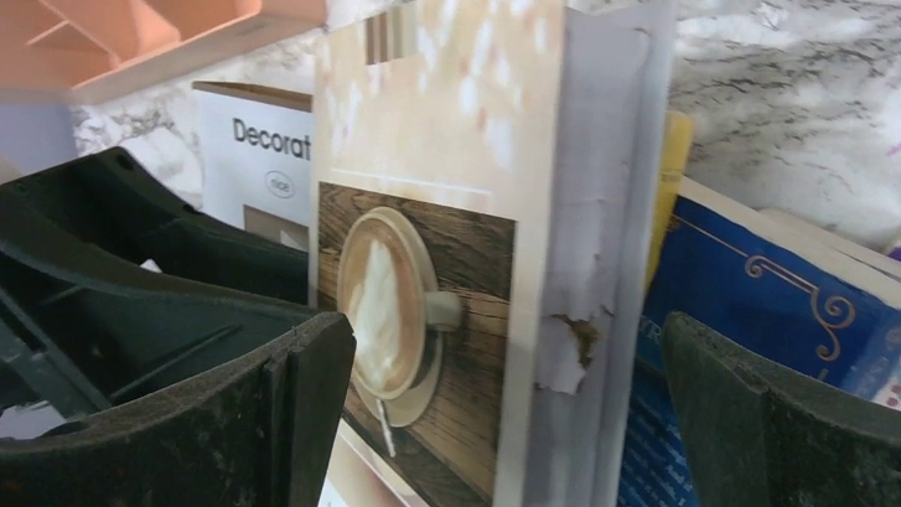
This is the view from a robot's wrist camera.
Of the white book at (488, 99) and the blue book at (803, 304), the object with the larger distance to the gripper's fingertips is the blue book.
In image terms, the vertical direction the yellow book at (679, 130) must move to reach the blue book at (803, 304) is down.
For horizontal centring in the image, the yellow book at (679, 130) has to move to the left.
